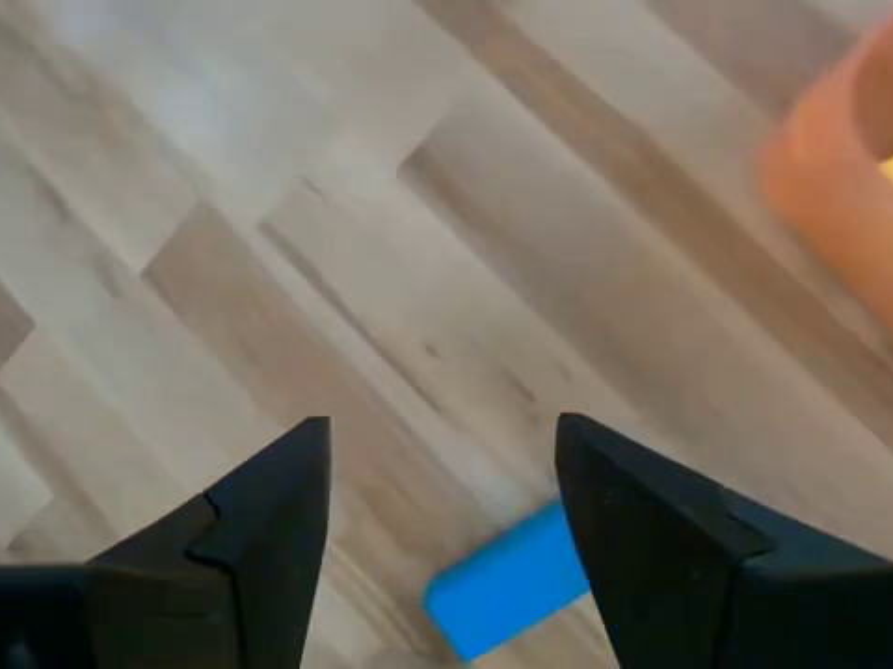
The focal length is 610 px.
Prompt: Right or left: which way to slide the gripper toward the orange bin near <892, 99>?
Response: Right, judging by the image.

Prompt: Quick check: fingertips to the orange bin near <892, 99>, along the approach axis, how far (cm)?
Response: Roughly 9.1 centimeters.

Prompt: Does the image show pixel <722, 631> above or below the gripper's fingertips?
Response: In the image, pixel <722, 631> is below the gripper's fingertips.

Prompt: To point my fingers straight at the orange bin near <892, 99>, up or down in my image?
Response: Up.

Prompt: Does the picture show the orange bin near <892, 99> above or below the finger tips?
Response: The orange bin near <892, 99> appears above the finger tips in the picture.

